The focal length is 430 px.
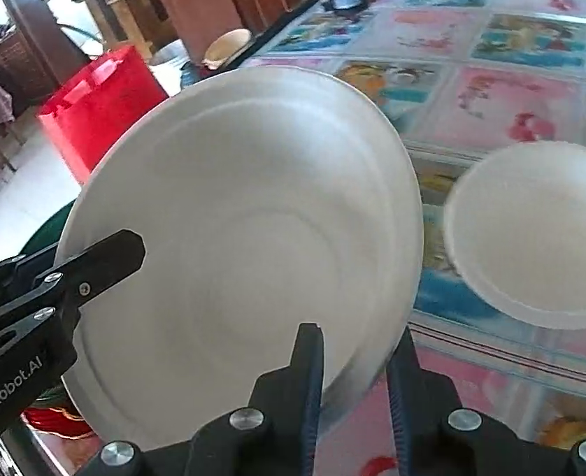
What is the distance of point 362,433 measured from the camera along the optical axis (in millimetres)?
212

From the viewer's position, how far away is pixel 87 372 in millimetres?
155

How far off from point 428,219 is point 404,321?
19.6 centimetres

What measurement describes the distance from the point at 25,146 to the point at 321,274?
11.617 ft

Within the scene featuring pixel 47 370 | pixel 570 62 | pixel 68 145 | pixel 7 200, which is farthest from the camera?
pixel 7 200

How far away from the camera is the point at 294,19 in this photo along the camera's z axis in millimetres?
617

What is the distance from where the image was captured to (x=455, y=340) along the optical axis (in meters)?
0.227

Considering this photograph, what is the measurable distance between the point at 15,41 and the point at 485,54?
4044 millimetres

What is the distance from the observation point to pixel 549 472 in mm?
60

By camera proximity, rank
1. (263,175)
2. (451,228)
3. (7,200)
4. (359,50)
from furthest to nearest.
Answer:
(7,200) → (359,50) → (451,228) → (263,175)

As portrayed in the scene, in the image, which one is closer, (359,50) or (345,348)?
(345,348)

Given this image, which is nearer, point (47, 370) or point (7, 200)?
point (47, 370)

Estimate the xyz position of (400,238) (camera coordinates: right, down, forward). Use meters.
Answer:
(0.029, 0.000, 0.114)

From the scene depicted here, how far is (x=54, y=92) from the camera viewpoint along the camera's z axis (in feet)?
10.655

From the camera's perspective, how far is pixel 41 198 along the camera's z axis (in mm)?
2157

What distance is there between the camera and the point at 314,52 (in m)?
0.510

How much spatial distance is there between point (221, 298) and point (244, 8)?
4.959ft

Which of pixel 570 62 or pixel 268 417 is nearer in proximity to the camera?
pixel 268 417

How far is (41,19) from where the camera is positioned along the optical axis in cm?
279.6

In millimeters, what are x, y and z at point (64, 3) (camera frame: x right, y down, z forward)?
(-2270, -2177, 3273)

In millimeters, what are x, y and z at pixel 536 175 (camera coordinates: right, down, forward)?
(153, -39, 241)

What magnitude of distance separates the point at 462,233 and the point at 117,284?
174 mm

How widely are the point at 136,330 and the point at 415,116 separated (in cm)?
29.7
